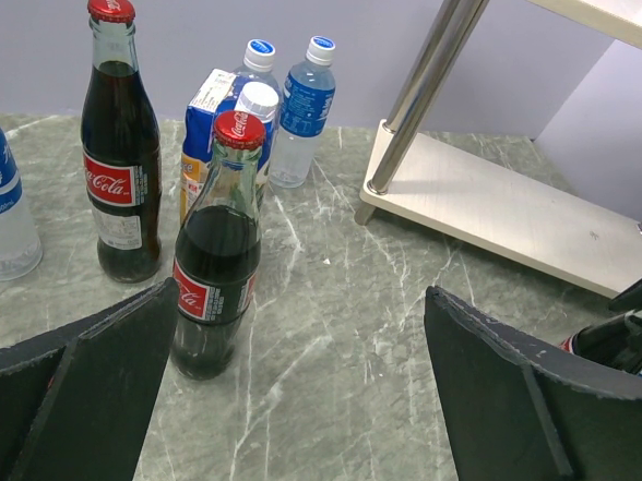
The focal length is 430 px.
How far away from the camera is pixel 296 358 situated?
1.512ft

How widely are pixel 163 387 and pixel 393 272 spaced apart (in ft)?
1.055

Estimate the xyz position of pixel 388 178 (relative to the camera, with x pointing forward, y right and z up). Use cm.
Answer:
(56.1, 8.8, 8.1)

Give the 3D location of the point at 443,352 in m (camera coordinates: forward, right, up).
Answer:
(0.126, 0.036, -0.033)

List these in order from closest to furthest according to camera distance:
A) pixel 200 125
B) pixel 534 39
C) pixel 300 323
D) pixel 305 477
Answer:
pixel 200 125
pixel 305 477
pixel 300 323
pixel 534 39

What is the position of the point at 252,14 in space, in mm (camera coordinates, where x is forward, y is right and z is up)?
(574, -92, 305)

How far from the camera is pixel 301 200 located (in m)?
0.621

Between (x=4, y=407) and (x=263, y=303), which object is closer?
(x=4, y=407)

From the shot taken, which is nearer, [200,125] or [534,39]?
[200,125]

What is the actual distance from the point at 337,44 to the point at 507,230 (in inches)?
14.64

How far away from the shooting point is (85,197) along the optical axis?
515 millimetres

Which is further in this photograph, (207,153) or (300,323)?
(300,323)

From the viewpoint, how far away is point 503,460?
0.283 feet

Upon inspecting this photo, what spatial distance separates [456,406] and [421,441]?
372 millimetres

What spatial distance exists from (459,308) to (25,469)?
0.102 metres

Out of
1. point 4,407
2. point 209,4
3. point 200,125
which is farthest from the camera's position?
point 209,4

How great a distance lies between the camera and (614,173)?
0.830 m

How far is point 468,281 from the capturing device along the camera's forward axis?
0.612m

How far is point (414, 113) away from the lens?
488 mm

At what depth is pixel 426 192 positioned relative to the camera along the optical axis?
1.998 feet

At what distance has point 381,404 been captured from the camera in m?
0.455

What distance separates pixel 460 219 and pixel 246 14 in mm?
402

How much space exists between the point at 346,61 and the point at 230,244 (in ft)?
1.632
